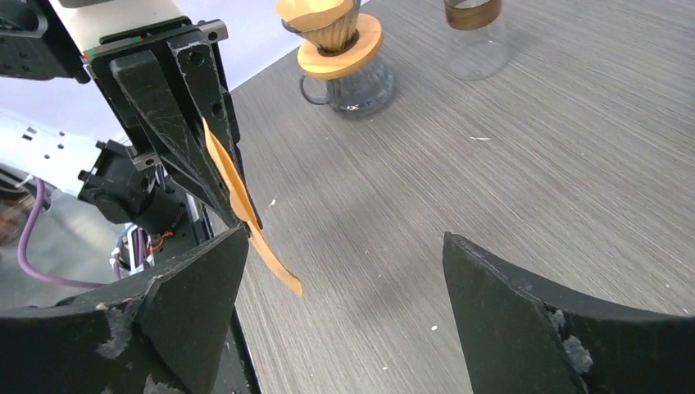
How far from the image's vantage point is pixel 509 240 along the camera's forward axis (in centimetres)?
37.0

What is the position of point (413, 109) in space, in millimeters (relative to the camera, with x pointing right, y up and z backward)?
(92, 128, -513)

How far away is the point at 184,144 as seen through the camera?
8.33 inches

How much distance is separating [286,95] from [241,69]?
7.09 inches

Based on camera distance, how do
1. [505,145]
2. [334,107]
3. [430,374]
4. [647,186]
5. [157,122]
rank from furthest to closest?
[334,107], [505,145], [647,186], [430,374], [157,122]

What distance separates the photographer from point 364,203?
456mm

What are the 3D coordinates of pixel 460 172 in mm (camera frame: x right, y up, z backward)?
(135, 31, -432)

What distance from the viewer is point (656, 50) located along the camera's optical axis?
42.9 cm

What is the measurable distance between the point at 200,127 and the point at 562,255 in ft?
1.121

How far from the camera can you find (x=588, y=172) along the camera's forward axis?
14.90 inches

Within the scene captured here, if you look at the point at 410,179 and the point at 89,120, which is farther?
the point at 89,120

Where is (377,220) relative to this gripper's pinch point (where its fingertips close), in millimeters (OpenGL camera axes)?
(37, -10, -286)

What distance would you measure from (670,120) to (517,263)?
23.2 centimetres

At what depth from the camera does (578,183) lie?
376mm

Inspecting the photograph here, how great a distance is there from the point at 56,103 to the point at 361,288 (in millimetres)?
665

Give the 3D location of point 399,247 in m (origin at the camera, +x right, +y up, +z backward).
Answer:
(0.057, -0.056, -0.407)

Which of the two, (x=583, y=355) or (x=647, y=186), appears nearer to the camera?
(x=583, y=355)

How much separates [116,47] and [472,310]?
21.3 cm

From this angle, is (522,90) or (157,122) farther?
(522,90)

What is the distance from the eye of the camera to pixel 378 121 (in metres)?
0.524

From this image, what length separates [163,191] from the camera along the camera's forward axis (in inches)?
20.61

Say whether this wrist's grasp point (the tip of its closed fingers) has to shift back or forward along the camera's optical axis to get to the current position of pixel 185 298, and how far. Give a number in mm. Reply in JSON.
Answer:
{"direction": "back", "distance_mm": 54}

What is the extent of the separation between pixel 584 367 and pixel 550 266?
0.325m

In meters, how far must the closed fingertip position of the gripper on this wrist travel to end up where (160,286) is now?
0.078

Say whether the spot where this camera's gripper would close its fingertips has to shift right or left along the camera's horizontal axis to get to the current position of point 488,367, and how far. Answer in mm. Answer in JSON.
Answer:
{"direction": "right", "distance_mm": 43}

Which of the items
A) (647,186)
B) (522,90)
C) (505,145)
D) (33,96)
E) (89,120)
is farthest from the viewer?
(89,120)

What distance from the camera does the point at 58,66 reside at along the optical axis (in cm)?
25.8
